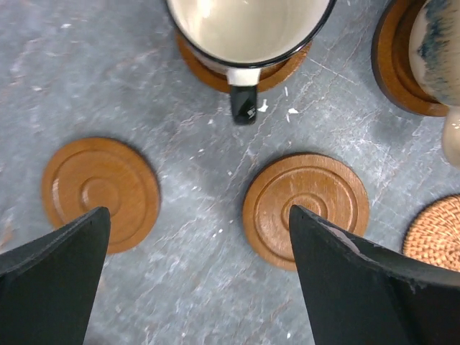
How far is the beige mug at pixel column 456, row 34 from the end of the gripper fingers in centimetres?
17.7
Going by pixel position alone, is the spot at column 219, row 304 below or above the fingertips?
below
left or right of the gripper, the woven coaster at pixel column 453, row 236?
right
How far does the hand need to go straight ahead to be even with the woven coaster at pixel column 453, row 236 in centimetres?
4.8
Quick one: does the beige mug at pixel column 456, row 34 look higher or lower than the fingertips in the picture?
higher
